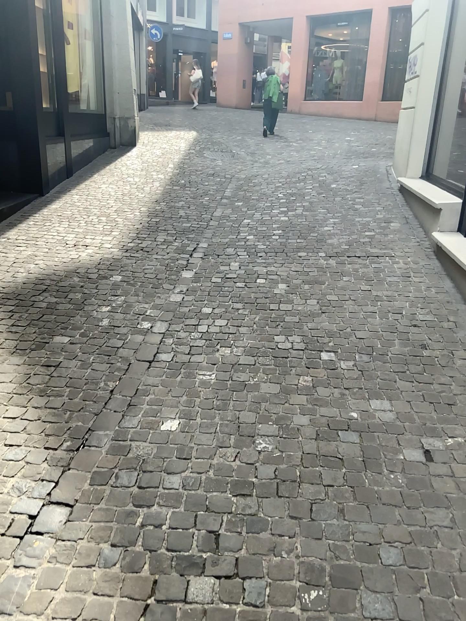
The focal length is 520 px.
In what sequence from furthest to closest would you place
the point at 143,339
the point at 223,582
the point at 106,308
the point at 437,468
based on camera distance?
1. the point at 106,308
2. the point at 143,339
3. the point at 437,468
4. the point at 223,582

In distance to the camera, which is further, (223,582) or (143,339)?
(143,339)

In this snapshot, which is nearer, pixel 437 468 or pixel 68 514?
pixel 68 514

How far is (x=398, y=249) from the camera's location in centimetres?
495

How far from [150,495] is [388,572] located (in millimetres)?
949

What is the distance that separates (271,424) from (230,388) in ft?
1.34

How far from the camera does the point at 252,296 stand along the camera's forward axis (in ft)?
13.4

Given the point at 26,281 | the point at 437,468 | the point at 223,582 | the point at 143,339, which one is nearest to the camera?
the point at 223,582

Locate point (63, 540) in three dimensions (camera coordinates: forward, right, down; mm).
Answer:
(1891, -618, 869)

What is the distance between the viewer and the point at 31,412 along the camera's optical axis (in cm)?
263

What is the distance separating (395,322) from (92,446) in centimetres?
225

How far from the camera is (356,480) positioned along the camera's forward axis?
7.27 ft

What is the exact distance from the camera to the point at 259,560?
1.82 meters

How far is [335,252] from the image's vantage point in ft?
16.3

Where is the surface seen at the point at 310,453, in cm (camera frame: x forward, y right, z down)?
(238, 36, 69)

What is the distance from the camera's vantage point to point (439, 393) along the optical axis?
287cm

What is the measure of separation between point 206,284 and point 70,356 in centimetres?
147

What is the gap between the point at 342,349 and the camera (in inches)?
131

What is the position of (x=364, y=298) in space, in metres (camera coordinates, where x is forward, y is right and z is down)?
(4.01, 1.02, -0.04)

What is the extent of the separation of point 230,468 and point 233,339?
1285mm

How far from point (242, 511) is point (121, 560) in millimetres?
490

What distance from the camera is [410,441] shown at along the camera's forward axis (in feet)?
8.11

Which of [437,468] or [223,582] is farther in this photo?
[437,468]
